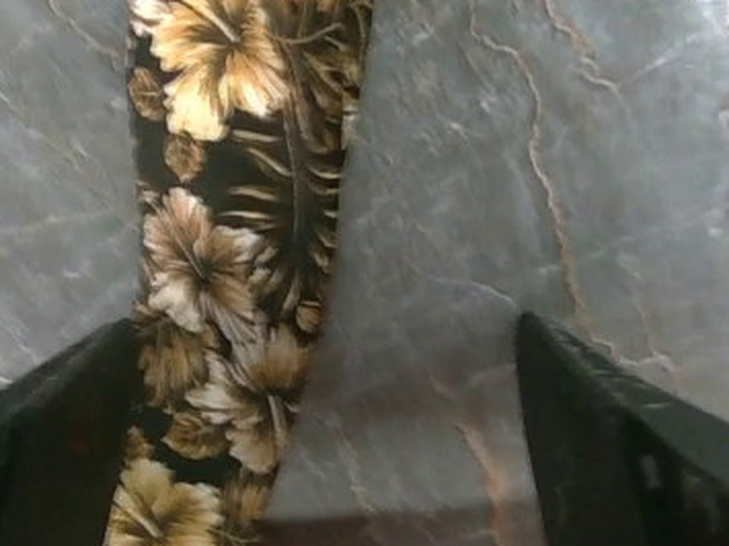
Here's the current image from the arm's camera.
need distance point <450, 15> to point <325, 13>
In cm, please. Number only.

2.4

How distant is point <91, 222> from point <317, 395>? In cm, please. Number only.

5.8

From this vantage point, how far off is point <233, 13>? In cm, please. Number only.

10.9

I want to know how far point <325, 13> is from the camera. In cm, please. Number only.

11.0

